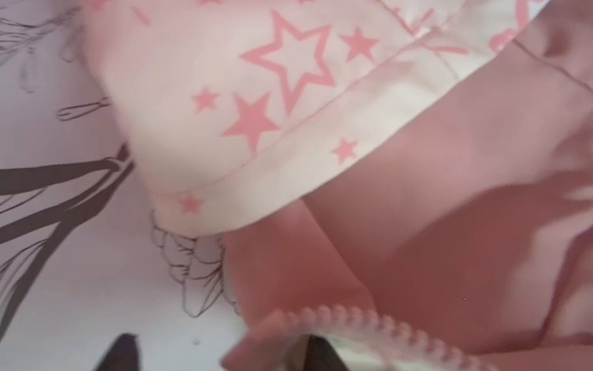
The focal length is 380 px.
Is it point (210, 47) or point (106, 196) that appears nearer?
point (210, 47)

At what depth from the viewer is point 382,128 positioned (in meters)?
0.112

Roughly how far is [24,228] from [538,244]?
18.0cm

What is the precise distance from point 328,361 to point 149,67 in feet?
0.264

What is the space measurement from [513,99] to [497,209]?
36mm

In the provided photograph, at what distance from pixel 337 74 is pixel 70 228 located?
0.110 metres

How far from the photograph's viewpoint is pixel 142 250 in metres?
0.136

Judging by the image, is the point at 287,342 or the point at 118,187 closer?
the point at 287,342

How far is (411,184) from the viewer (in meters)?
0.142

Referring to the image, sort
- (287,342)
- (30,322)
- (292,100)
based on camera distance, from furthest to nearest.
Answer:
(30,322)
(292,100)
(287,342)

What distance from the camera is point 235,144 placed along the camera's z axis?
0.100 m

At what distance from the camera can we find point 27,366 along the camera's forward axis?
133 mm

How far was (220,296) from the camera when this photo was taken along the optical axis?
0.459 feet

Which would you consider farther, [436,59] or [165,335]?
[165,335]

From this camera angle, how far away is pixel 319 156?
106 mm

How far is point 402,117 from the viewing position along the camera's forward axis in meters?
0.114

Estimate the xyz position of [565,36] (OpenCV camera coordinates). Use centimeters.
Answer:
(8.9, -4.8, 14.3)

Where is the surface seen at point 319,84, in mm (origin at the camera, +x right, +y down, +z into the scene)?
(6, -27, 106)

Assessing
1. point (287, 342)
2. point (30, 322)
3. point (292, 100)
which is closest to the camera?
point (287, 342)

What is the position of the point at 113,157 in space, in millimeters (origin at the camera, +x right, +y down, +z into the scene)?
(-70, -10, 134)

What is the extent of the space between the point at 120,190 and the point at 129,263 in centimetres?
2.6

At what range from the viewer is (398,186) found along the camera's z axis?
142 millimetres
